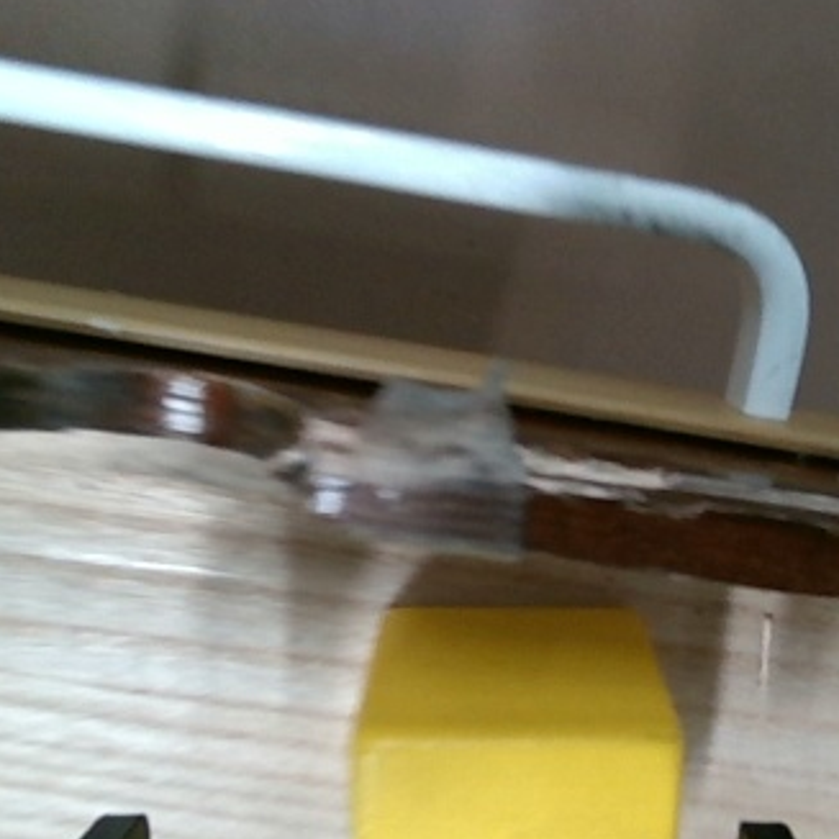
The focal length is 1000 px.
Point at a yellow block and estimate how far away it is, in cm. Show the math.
Position in the image: (514, 806)
Edges: (350, 805), (678, 805)
Apparent span = 678 - 350 = 328 px
Real span ≈ 4.9 cm
Depth = focal length * real span / apparent span = 1000 * 4.9 / 328 = 14.9 cm
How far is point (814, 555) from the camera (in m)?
0.114
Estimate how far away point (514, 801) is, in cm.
14.8
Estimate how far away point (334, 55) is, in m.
0.255
